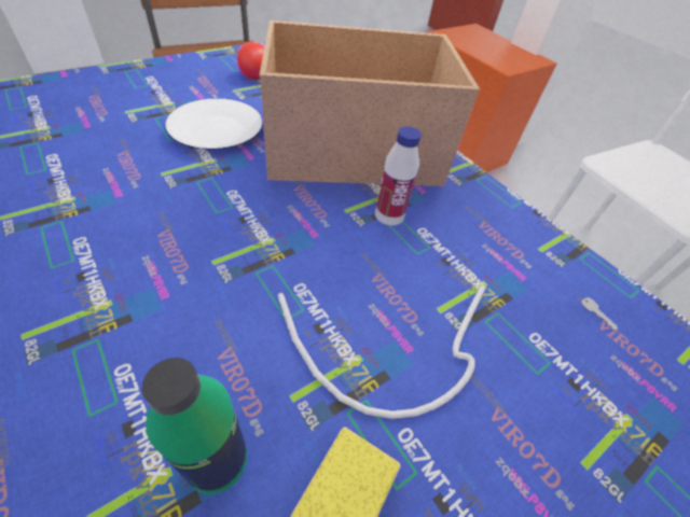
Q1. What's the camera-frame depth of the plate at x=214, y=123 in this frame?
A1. 71.5 cm

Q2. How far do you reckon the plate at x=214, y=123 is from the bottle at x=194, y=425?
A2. 61.4 cm

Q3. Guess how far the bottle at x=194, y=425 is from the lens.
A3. 23.8 cm

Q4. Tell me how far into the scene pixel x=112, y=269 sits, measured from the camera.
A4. 48.3 cm

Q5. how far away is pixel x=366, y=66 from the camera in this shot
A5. 68.9 cm

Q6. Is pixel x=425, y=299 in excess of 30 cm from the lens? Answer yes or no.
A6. Yes

